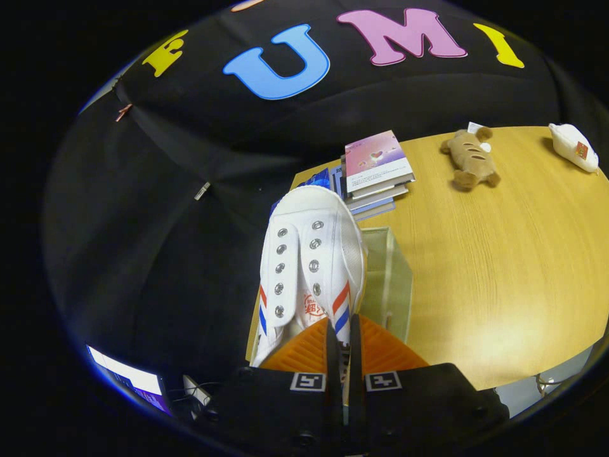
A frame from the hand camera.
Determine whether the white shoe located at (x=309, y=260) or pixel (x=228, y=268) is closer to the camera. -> the white shoe located at (x=309, y=260)
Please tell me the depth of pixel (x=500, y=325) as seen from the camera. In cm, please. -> about 18.8 centimetres
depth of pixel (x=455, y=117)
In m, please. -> about 0.482 metres
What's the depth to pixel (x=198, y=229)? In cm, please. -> about 91.0 centimetres
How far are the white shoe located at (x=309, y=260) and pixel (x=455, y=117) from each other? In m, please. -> about 0.771 metres
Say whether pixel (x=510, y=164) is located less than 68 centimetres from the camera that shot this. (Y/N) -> Y
